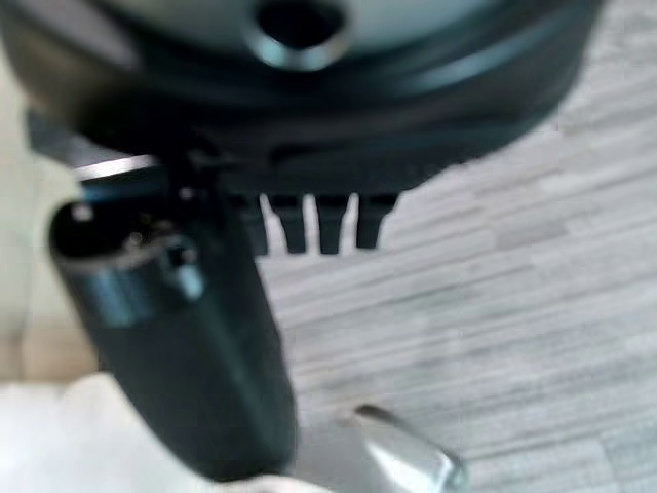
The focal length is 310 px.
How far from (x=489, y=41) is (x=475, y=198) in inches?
28.87

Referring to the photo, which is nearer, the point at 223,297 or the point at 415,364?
the point at 223,297

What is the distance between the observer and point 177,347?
0.069m

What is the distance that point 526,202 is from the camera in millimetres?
669

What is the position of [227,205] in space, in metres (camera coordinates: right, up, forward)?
(-0.024, 0.012, 0.075)

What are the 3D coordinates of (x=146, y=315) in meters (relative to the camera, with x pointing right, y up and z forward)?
(-0.036, -0.012, 0.062)

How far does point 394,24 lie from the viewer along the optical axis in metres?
0.043

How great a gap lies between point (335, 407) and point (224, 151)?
63.7cm

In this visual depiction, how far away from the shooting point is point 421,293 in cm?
65.1

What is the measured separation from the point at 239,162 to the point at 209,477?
0.097 meters

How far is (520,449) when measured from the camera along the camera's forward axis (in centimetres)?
51.8

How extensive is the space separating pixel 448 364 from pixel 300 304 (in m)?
0.329

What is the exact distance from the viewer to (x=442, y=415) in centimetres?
56.2

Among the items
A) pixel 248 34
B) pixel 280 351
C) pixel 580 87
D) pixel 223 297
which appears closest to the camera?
pixel 248 34

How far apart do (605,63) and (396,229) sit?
66.6cm

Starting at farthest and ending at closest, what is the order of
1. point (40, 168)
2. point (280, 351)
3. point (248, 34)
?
point (40, 168) → point (280, 351) → point (248, 34)

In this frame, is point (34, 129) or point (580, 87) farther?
point (580, 87)

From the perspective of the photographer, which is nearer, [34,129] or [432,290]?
[34,129]

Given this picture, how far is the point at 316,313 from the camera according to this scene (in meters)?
0.690

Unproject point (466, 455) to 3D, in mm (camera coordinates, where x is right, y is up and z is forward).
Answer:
(240, -341, 533)

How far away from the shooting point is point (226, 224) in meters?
0.074

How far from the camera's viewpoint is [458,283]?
25.23 inches

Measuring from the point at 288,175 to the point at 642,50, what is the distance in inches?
44.94
